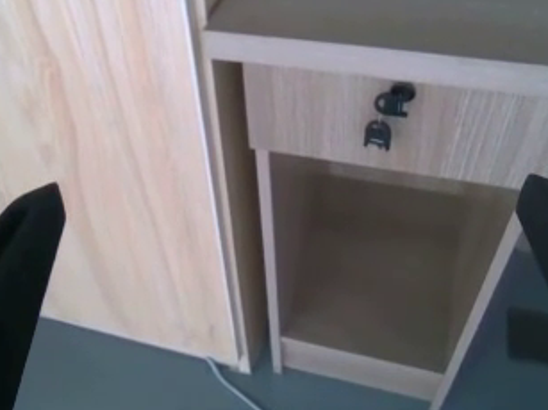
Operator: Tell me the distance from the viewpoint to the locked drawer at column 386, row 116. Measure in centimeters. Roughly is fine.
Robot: The camera is 55 centimeters from the locked drawer at column 386, row 116.
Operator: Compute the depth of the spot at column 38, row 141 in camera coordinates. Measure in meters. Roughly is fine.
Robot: I'd estimate 0.66 meters.
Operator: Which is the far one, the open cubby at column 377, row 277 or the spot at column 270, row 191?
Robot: The farther one is the open cubby at column 377, row 277.
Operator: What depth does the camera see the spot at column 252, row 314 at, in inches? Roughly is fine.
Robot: It's 35 inches away.
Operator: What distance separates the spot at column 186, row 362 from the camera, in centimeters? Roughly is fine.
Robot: The spot at column 186, row 362 sits about 102 centimeters away.
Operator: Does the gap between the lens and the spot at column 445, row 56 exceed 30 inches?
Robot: no
